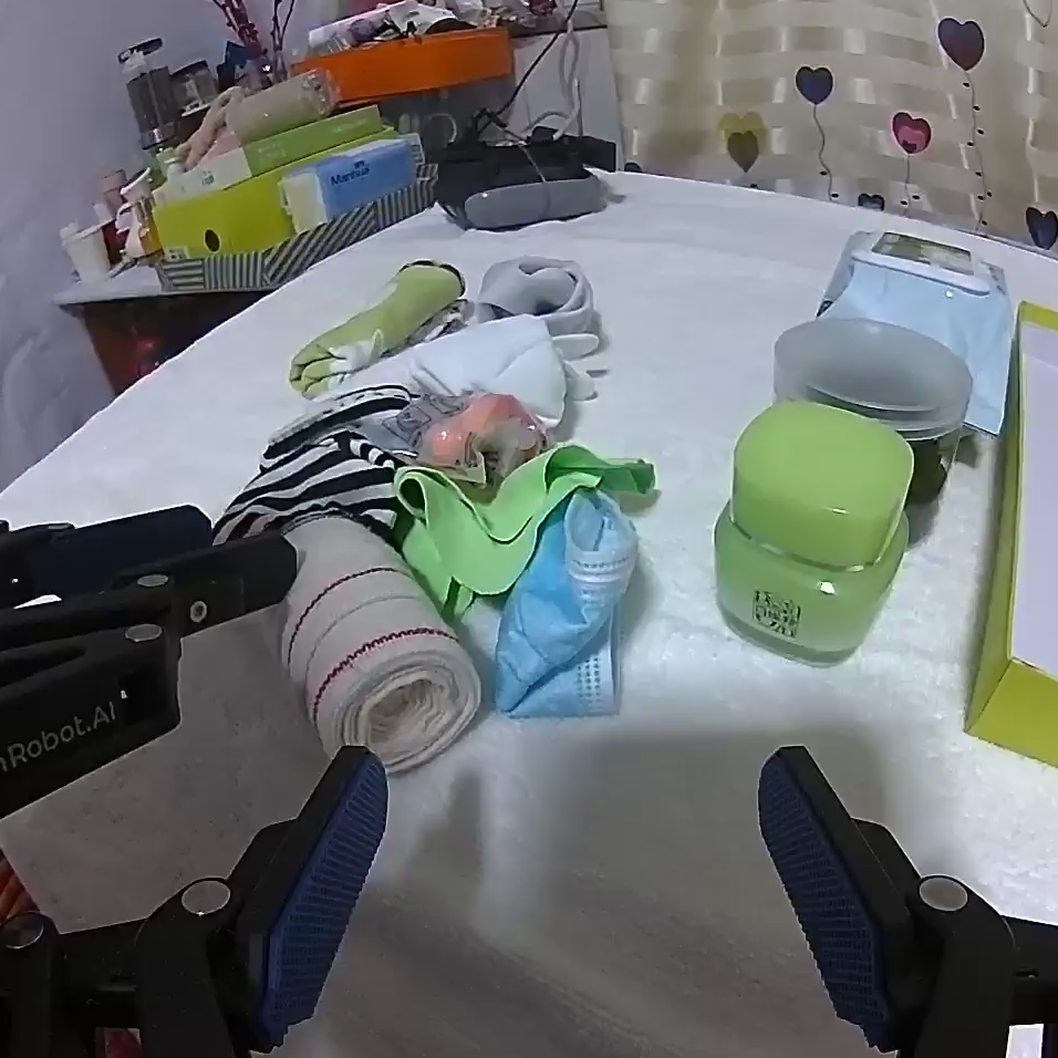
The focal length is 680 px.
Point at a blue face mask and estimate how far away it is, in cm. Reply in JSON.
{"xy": [556, 634], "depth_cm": 16.7}
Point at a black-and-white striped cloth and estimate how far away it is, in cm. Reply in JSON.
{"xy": [322, 469], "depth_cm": 21.2}
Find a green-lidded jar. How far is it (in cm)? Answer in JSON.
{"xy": [813, 529], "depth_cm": 16.0}
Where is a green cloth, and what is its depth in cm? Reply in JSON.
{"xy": [419, 289], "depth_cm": 34.9}
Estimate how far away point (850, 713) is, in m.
0.178
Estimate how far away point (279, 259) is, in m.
0.534
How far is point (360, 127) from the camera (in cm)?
61.9
